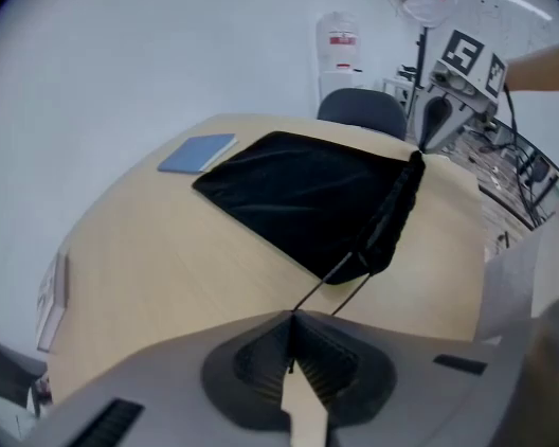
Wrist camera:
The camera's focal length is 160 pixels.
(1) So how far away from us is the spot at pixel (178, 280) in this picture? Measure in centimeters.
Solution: 17.7cm
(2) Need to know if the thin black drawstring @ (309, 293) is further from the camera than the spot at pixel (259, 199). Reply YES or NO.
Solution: NO
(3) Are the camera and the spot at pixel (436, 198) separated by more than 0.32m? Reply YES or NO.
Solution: NO
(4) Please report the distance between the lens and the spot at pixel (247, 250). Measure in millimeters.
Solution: 184mm
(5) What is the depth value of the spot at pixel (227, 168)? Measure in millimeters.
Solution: 302mm
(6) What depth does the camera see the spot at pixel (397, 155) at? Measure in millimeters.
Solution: 251mm
